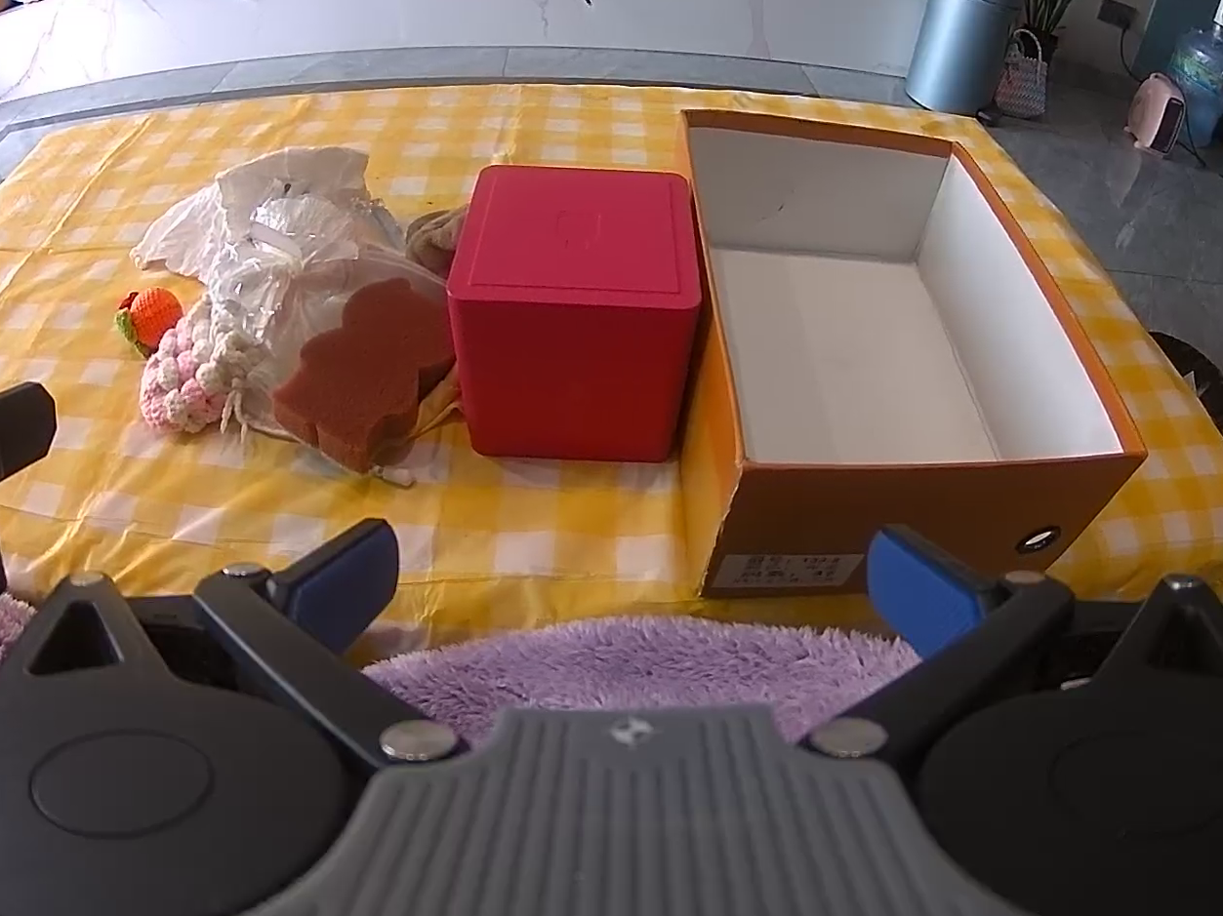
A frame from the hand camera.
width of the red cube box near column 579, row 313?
11.2 cm
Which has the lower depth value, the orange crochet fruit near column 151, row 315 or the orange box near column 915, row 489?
The orange box
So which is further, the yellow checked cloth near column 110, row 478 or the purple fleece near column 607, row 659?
The yellow checked cloth
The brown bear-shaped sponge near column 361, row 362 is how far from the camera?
37.7 cm
